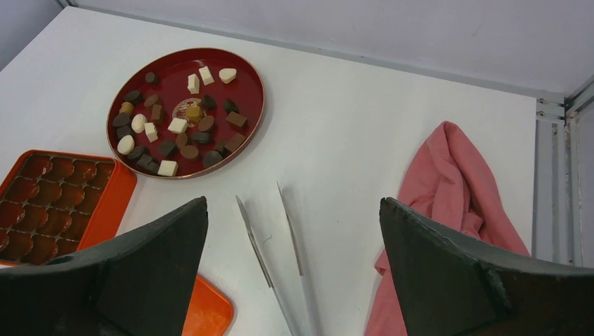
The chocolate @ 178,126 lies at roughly 55.0 centimetres from the camera.
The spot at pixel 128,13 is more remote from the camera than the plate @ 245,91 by 15.7 centimetres.
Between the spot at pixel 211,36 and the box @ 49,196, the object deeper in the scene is the spot at pixel 211,36.
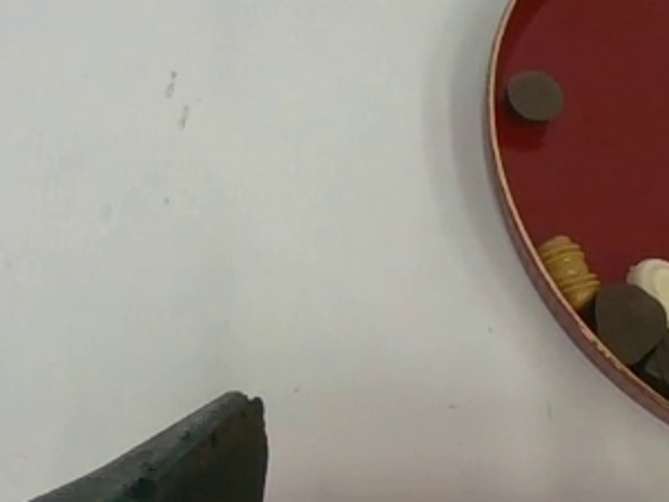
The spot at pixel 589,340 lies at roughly 35.5 centimetres from the camera.
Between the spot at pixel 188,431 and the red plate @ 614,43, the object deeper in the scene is the red plate @ 614,43.
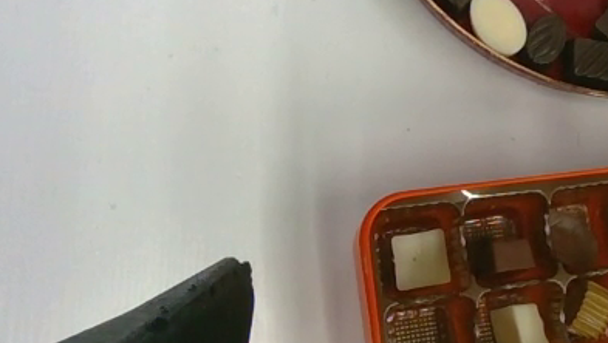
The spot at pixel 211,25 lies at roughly 37.1 centimetres from the camera.
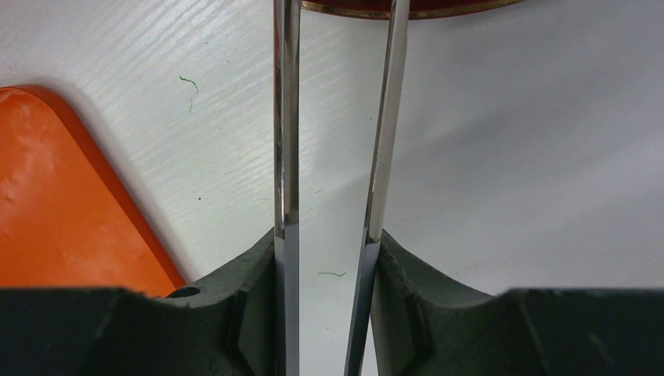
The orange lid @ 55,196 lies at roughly 20.6 centimetres from the camera.
